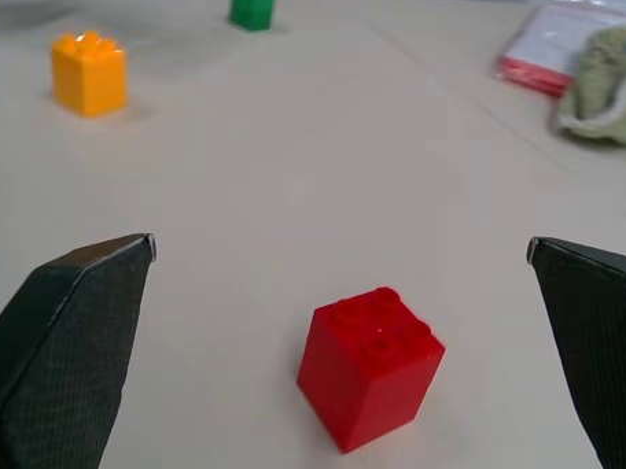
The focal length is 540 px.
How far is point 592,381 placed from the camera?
83mm

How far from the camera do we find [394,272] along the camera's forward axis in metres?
0.256

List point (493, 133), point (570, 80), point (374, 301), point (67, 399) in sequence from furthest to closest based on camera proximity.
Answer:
point (570, 80) → point (493, 133) → point (374, 301) → point (67, 399)

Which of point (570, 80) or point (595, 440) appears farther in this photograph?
point (570, 80)

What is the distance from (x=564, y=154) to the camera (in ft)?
1.348

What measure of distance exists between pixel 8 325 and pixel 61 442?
0.050 feet

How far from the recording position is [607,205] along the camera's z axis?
0.357m

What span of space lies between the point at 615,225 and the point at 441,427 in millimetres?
214

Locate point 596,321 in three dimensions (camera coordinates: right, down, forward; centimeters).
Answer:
(4.2, 1.3, 8.1)

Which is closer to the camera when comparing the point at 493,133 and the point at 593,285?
the point at 593,285

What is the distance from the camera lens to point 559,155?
406mm

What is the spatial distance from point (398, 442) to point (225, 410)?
5.9 centimetres

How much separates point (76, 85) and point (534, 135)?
33.6 centimetres

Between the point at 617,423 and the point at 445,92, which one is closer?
the point at 617,423

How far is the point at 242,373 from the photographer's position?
0.197m

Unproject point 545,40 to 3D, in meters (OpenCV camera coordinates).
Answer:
(0.251, -0.209, 0.572)

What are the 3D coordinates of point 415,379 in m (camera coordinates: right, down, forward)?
(0.032, 0.045, 0.173)

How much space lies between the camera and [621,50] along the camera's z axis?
483mm

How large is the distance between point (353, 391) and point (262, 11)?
432 millimetres

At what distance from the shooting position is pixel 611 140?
0.451m

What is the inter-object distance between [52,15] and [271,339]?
1.259 feet

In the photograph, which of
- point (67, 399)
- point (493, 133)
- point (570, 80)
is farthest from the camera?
point (570, 80)

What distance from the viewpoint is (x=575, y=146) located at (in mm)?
428
